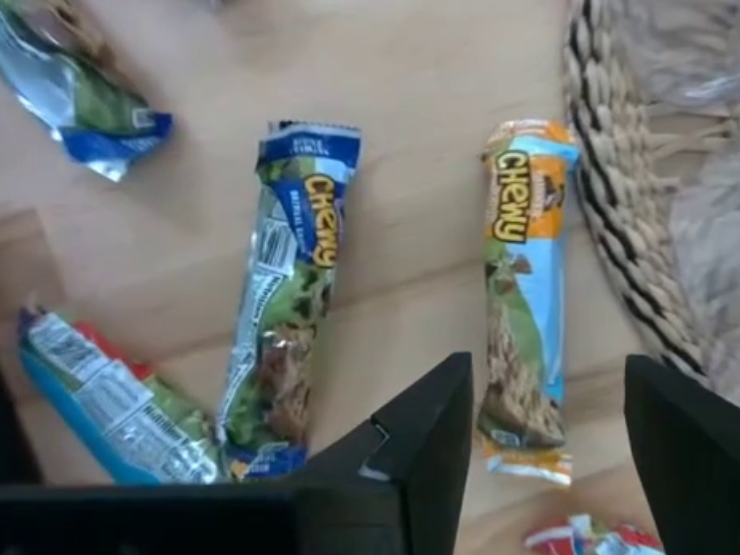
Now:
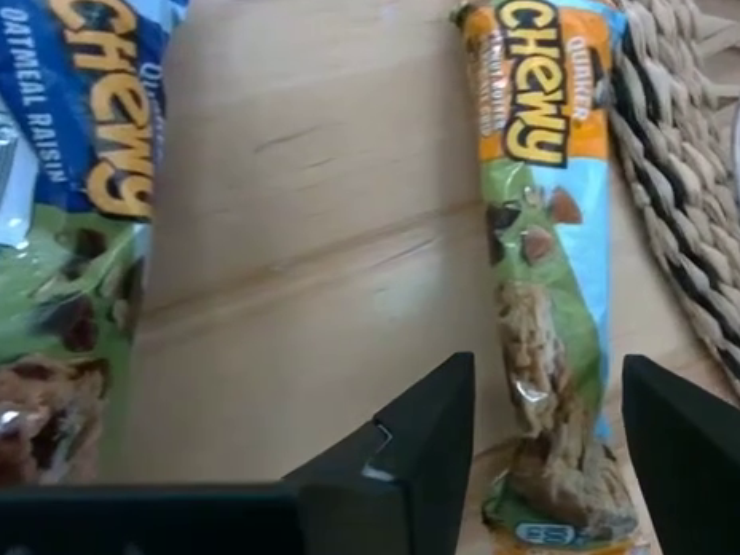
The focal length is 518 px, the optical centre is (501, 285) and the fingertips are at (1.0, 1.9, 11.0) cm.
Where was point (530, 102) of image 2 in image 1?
[508, 209]
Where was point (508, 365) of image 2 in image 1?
[488, 343]
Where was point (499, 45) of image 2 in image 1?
[495, 178]
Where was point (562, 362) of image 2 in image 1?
[512, 346]
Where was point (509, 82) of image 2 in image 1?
[498, 198]
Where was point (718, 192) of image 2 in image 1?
[662, 250]
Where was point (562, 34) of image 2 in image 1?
[530, 170]
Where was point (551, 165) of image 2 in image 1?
[517, 242]
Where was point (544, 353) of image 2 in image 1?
[502, 339]
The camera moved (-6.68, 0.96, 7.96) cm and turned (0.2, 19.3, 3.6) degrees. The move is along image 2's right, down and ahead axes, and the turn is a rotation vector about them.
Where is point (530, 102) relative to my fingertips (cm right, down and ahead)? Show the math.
In image 1: (508, 209)
Lens distortion: small
Corrected for the turn = (508, 209) rotated by (-0.2, -19.3, -3.6) degrees = (322, 212)
Disparity in x = 322 - 530 = -208 px
Pixels from centre = 322 - 501 = -179 px
Depth = (focal length × move right - pixels from centre × move ahead) / disparity = (518 × (-6.68) - (-179) × 7.96) / (-208) = (-3460.24 - (-1424.84)) / (-208) = -2035.4 / (-208) = 9.8 cm
Right of the camera = (x - centre x) × depth / focal length = (530 - 501) × 9.8 / 518 = 0.5 cm
Down from the camera = (y - centre y) × depth / focal length = (102 - 285) × 9.8 / 518 = -3.5 cm
From the fingertips = (right, down, depth) - fingertips = (0.5, -3.5, 9.8) - (1.0, 1.9, 11.0) = (-0.5, -5.4, -1.2) cm
Is that point where the fingertips would close? no
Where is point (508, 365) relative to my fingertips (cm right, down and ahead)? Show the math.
In image 1: (488, 343)
Lens distortion: small
Corrected for the turn = (488, 343) rotated by (-0.2, -19.3, -3.6) degrees = (309, 355)
Disparity in x = 309 - 508 = -199 px
Pixels from centre = 309 - 501 = -192 px
Depth = (focal length × move right - pixels from centre × move ahead) / disparity = (518 × (-6.68) - (-192) × 7.96) / (-199) = (-3460.24 - (-1528.32)) / (-199) = -1931.92 / (-199) = 9.7 cm
Right of the camera = (x - centre x) × depth / focal length = (508 - 501) × 9.7 / 518 = 0.1 cm
Down from the camera = (y - centre y) × depth / focal length = (365 - 285) × 9.7 / 518 = 1.5 cm
From the fingertips = (right, down, depth) - fingertips = (0.1, 1.5, 9.7) - (1.0, 1.9, 11.0) = (-0.9, -0.4, -1.3) cm
Is that point where the fingertips would close? yes
